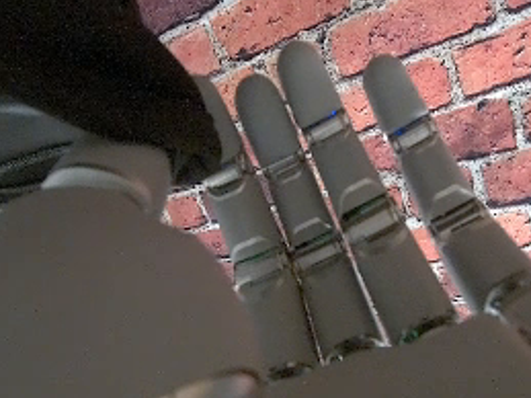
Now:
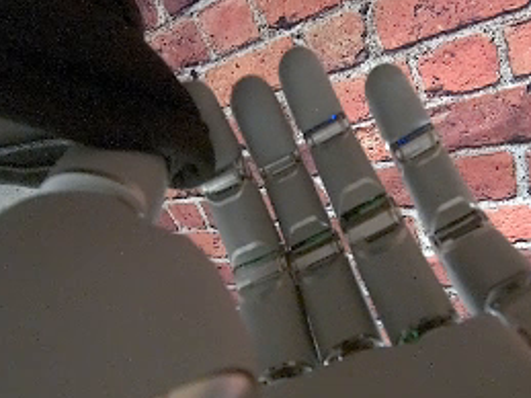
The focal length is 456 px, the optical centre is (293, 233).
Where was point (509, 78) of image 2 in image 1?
[460, 98]
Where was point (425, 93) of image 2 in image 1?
hidden
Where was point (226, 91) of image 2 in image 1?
hidden
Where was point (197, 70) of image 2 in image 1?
hidden
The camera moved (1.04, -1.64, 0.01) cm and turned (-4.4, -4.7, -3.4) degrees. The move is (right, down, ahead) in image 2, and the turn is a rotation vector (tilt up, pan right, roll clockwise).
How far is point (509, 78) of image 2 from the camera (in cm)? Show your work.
In image 1: (460, 98)
Lens distortion: small, but non-square pixels can throw off triangulation
Depth by eye: about 51.7 cm
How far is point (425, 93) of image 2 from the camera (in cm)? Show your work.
In image 1: hidden, so can't triangulate
Depth by eye: about 56.6 cm
